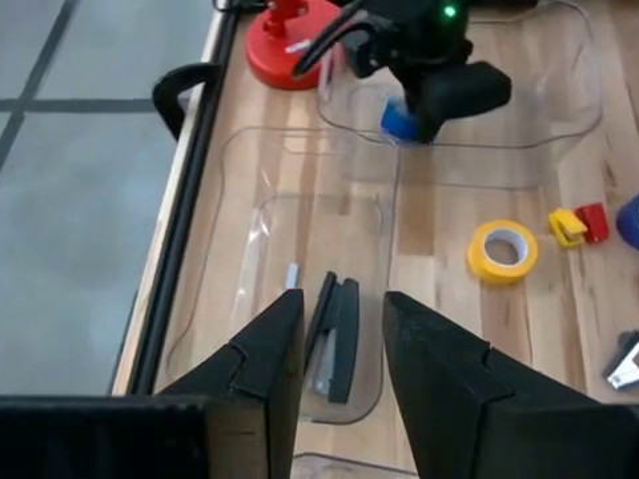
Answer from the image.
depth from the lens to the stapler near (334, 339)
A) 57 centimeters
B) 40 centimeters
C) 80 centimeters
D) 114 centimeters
B)
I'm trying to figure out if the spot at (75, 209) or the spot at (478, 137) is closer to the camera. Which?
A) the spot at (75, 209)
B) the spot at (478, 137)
B)
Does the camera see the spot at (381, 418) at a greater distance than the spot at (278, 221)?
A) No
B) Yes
A)
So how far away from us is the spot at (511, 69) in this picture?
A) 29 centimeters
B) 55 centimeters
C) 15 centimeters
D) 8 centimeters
B)
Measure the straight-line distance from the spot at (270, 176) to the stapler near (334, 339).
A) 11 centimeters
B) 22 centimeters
B)
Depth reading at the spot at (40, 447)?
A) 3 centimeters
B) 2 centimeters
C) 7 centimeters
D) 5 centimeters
A)
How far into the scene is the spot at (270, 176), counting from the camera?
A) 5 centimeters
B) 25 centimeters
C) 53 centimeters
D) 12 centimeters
C)
